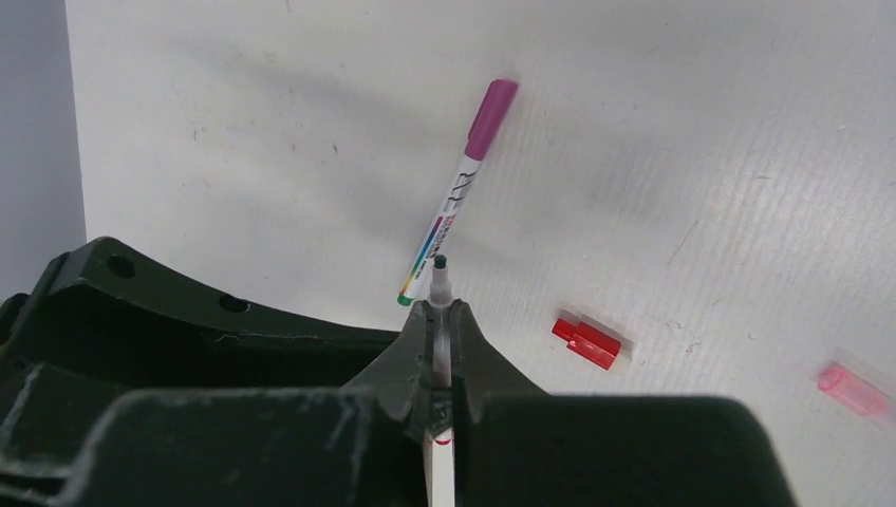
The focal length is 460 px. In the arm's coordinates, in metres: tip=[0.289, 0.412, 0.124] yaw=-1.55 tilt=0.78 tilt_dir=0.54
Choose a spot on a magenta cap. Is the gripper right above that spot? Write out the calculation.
Magenta cap: at (502, 89)
Going straight down, the gripper lands at: (535, 251)
Gap right in the image ≈ -0.016 m
Gap up in the image ≈ 0.080 m
Image right, in the arm's axes = (cos(yaw), sin(yaw)) = (cos(-1.55), sin(-1.55)) = (0.021, -1.000)
Image up, in the arm's axes = (-sin(yaw), cos(yaw)) = (1.000, 0.021)
Move = gap right · image right + gap up · image up = -0.016 · (0.021, -1.000) + 0.080 · (1.000, 0.021) = (0.080, 0.018) m
New position = tip + move = (0.289, 0.412) + (0.080, 0.018) = (0.369, 0.430) m
Distance to move = √(0.080² + 0.018²) = 0.082 m
Lined up (within 0.02 m)? 0.082 ≥ 0.02, so no
